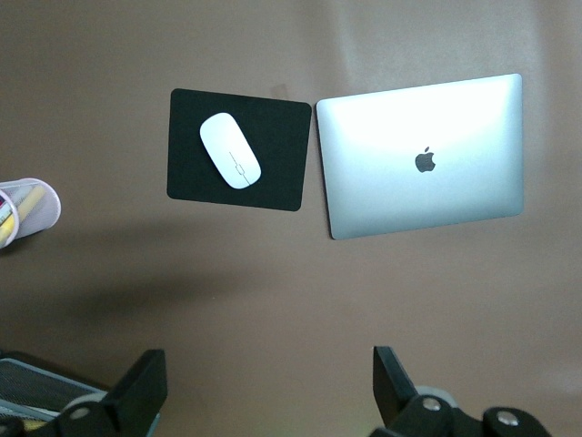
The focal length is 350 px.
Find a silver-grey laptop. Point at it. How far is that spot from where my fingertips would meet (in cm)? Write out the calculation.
Where the fingertips would meet: at (271, 355), depth: about 16.4 cm
Silver-grey laptop: at (423, 157), depth: about 52.7 cm
Ahead = object depth - fingertip depth = 52.7 - 16.4 = 36.3 cm
Right of the fingertips: about 20.5 cm
Down from the fingertips: about -16.0 cm
Straight-line distance = sqrt(ahead^2 + right^2 + down^2) = sqrt(36.3^2 + 20.5^2 + (-16.0)^2) = 44.7 cm
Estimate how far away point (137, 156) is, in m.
0.525
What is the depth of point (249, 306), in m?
0.577
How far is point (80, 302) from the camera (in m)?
0.570
